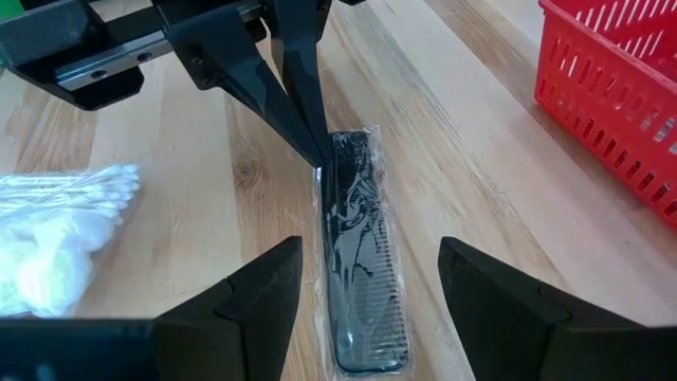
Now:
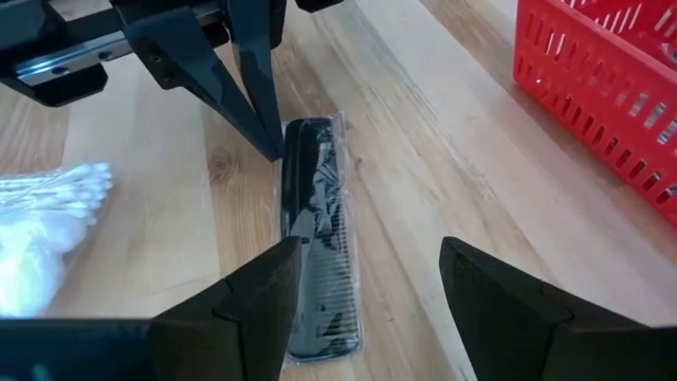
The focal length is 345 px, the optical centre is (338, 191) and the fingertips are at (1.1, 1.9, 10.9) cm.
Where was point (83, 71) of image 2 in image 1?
[120, 74]
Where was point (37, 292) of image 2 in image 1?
[69, 289]
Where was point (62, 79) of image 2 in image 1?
[100, 83]
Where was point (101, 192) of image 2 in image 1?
[128, 192]
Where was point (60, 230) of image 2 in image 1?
[91, 228]
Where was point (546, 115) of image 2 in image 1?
[567, 136]
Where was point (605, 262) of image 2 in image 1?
[625, 283]
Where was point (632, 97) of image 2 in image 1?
[656, 124]
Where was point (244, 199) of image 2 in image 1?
[268, 206]
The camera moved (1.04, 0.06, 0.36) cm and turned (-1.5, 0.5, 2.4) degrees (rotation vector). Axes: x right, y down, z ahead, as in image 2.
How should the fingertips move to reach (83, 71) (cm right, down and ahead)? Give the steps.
Same point in image 1: (120, 74)
Lens distortion: small
Without the rotation = (120, 74) rotated by (1.5, -0.5, -2.4) degrees = (109, 73)
Shift in x = 109 - 83 = 26 px
Pixels from centre = 109 - 338 = -229 px
Depth = (focal length * move right - pixels from centre * move ahead) / shift = (345 * 1.04 - (-229) * 0.36) / 26 = (358.8 - (-82.44)) / 26 = 441.24 / 26 = 17.0 cm
Right of the camera ~ -12.8 cm
Down from the camera ~ -6.0 cm
Offset = (right, down, depth) - fingertips = (-12.8, -6.0, 17.0) - (1.1, 1.9, 10.9) = (-13.9, -7.9, 6.1) cm
Would the fingertips close on that exact spot? no
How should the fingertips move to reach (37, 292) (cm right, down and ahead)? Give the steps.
Same point in image 1: (69, 289)
Lens distortion: small
Without the rotation = (69, 289) rotated by (1.5, -0.5, -2.4) degrees = (70, 291)
Shift in x = 70 - 37 = 33 px
Pixels from centre = 70 - 338 = -268 px
Depth = (focal length * move right - pixels from centre * move ahead) / shift = (345 * 1.04 - (-268) * 0.36) / 33 = (358.8 - (-96.48)) / 33 = 455.28 / 33 = 13.8 cm
Right of the camera ~ -12.2 cm
Down from the camera ~ 4.1 cm
Offset = (right, down, depth) - fingertips = (-12.2, 4.1, 13.8) - (1.1, 1.9, 10.9) = (-13.3, 2.2, 2.9) cm
Would the fingertips close on that exact spot? no
